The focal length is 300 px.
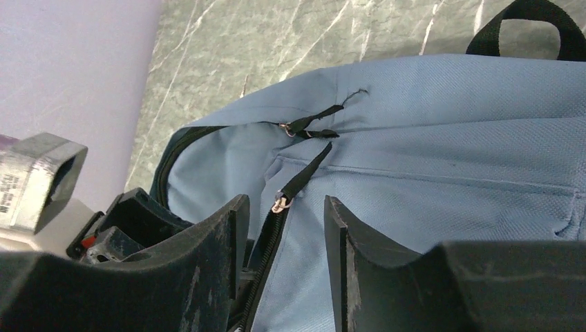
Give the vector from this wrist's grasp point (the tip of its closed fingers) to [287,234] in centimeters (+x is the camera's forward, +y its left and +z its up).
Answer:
(5.5, 0.2, -2.9)

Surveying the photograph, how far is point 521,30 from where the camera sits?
22.4 cm

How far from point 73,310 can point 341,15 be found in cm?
34.3

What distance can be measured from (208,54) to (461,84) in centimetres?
38.6

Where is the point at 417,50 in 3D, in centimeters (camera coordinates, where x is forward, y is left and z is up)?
(26.9, -10.8, 10.3)

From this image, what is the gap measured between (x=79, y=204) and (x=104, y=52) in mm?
457

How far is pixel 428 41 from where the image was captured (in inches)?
10.40

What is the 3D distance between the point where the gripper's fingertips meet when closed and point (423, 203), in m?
0.082

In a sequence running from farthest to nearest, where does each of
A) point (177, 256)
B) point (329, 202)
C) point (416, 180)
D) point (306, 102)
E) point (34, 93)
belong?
point (34, 93) > point (306, 102) > point (416, 180) > point (329, 202) > point (177, 256)

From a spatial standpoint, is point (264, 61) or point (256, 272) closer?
point (256, 272)

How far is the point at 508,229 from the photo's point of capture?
15.0 cm

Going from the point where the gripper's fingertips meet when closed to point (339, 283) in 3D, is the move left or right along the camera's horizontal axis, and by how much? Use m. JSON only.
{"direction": "right", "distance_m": 0.018}

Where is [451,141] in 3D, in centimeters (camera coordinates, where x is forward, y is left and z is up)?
(17.4, -8.9, 1.4)

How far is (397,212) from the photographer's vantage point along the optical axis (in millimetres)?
180

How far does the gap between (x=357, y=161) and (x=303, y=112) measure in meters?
0.060

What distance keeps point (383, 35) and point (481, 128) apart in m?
0.163

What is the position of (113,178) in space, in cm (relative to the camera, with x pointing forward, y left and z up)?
(58.9, 36.6, -2.7)

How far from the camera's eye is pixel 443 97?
0.183 m

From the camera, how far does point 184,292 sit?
65 mm

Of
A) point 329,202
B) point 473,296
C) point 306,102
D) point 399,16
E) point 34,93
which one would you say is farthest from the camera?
point 34,93

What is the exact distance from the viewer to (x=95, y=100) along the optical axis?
532 millimetres

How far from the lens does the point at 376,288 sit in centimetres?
5.4

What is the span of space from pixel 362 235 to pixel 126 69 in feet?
2.009

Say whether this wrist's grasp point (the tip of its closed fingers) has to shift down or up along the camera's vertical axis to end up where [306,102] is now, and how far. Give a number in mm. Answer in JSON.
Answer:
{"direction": "up", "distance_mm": 66}

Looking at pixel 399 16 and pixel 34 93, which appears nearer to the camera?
pixel 399 16

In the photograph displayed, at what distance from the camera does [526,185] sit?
15.0 centimetres

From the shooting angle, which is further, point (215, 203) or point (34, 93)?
point (34, 93)
